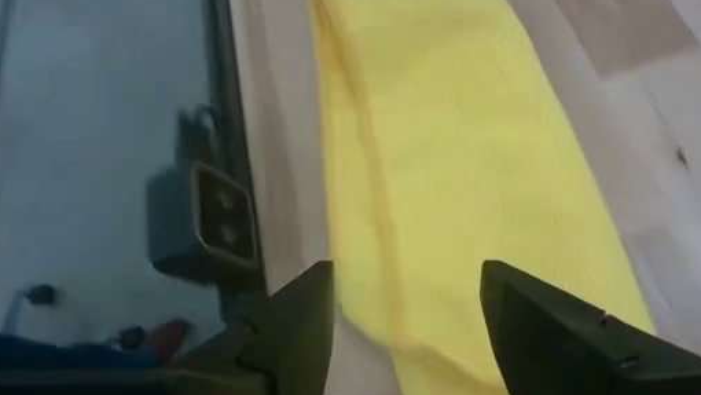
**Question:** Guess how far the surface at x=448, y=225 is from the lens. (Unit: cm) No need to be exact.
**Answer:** 19 centimeters or so.

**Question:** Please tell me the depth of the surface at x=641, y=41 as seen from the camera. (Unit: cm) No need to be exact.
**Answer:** I'd estimate 21 centimeters.

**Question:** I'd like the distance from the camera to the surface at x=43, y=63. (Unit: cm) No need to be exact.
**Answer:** 168 centimeters, roughly.

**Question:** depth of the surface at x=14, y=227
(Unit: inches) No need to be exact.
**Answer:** Roughly 57 inches.

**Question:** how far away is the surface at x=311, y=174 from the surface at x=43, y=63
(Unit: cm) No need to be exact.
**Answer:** Looks like 189 centimeters.

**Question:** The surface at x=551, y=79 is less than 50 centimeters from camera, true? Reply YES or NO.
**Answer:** YES

